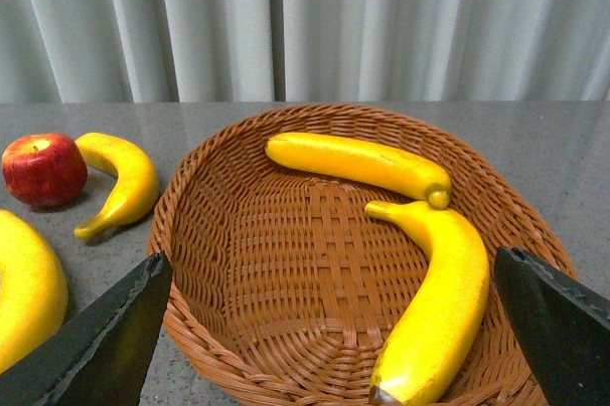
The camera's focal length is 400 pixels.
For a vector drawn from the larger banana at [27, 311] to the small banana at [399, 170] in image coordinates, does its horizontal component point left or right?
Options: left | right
right
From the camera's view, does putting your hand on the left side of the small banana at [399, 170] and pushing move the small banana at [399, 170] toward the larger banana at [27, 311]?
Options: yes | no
no
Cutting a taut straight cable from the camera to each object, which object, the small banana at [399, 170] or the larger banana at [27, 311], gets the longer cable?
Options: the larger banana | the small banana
the small banana
